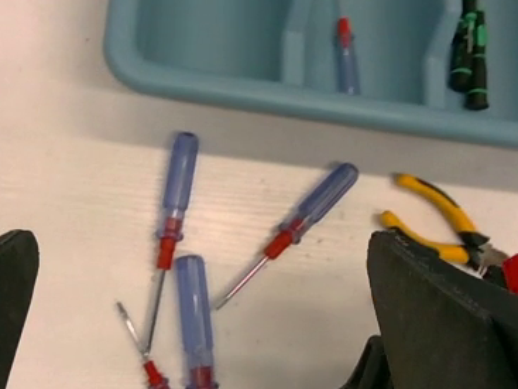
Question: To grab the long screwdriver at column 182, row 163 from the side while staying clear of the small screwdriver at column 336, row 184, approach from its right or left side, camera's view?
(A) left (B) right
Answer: (A) left

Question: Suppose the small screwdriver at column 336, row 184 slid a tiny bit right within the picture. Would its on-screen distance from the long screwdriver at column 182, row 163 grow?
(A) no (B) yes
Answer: (B) yes

